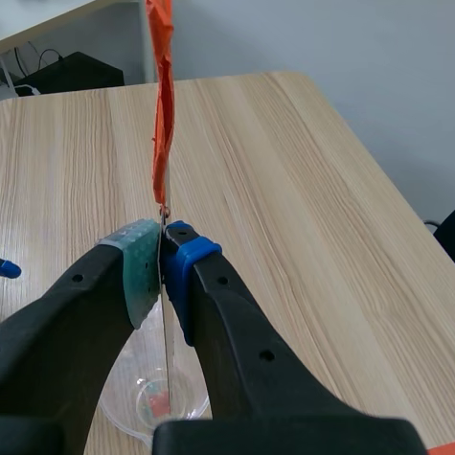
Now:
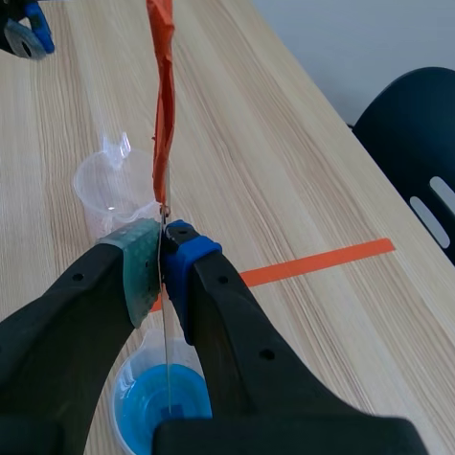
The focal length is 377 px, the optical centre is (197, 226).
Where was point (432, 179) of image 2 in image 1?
out of view
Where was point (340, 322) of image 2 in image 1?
out of view
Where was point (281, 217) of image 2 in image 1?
[363, 391]
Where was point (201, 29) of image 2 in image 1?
[254, 117]
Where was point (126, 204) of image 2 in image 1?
[164, 369]
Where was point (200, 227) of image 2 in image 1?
hidden
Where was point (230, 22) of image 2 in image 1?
[286, 106]
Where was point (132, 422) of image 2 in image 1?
out of view
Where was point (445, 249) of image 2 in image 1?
out of view
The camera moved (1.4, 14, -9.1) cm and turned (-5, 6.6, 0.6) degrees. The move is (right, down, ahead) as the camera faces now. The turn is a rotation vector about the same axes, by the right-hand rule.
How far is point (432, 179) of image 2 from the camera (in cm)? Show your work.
In image 1: out of view, so can't triangulate
Depth ≈ 65.3 cm
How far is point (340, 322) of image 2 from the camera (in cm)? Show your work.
In image 1: out of view, so can't triangulate
Depth ≈ 41.6 cm
